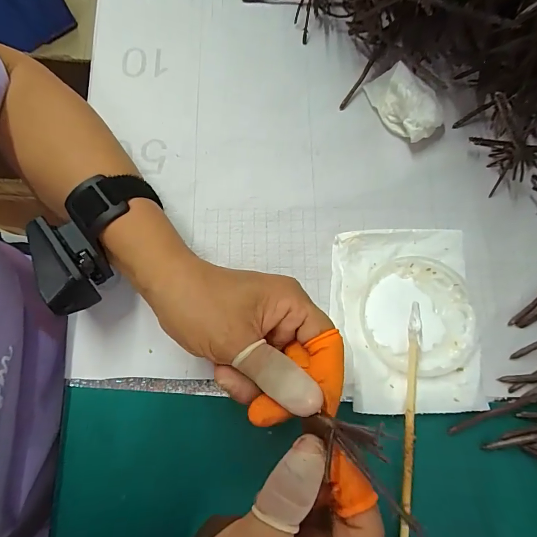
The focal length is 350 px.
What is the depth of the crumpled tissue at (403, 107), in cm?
29.9
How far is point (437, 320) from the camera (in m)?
0.265
